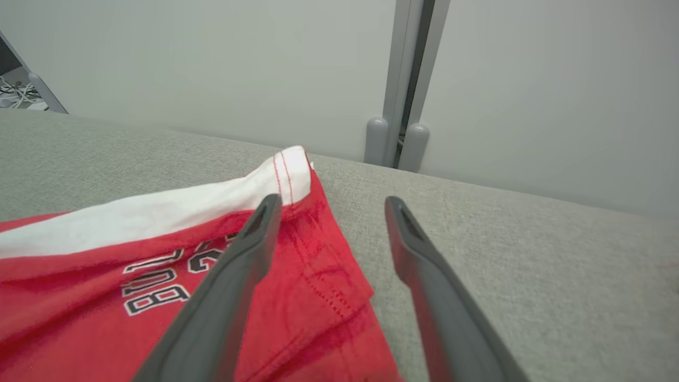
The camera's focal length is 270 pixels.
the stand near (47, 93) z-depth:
704 millimetres
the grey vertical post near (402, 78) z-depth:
411 millimetres
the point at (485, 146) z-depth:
447 millimetres
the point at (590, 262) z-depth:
171 millimetres
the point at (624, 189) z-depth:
424 millimetres
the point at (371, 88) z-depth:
433 millimetres
